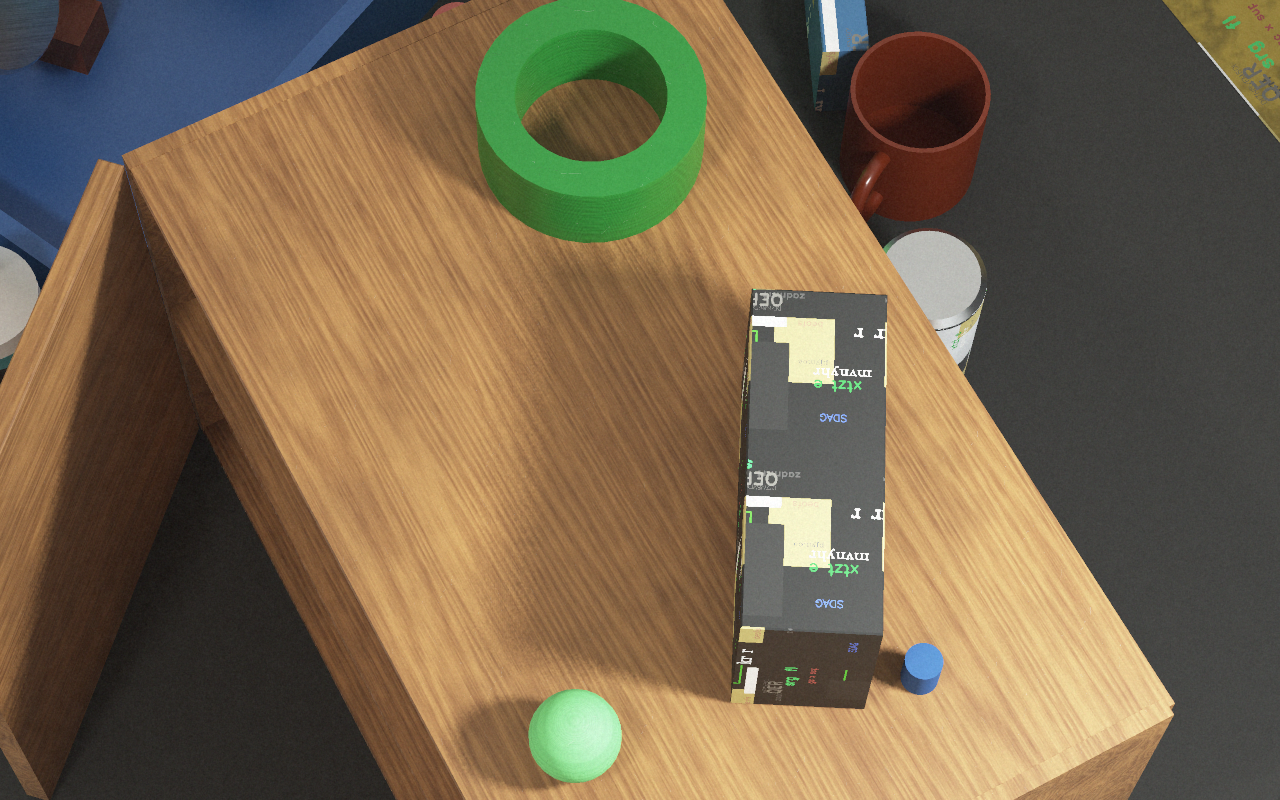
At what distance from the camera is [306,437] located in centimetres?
145.3

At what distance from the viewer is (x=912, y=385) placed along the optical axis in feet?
4.824

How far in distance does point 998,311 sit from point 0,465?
0.673m

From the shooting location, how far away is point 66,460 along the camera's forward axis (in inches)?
61.35

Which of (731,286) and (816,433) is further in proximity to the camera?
(731,286)

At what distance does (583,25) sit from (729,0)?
0.462 m

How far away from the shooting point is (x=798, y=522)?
1.330 metres

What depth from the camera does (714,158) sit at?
1522 mm

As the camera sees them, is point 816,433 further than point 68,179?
No

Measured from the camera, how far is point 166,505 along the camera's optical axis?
70.21 inches

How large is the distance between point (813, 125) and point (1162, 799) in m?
0.485

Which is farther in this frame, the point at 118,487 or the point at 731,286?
the point at 118,487

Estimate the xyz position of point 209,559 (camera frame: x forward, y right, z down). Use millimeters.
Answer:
(1776, -256, 95)

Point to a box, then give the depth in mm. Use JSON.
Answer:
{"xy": [810, 499], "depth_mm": 1335}

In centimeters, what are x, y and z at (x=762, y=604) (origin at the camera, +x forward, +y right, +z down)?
(131.3, 5.4, 9.0)

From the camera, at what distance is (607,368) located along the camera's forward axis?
57.94 inches

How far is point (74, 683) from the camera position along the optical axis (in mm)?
1692

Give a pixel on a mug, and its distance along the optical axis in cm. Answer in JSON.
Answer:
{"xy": [913, 112], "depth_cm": 190.9}

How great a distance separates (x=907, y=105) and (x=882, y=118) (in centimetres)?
1.9
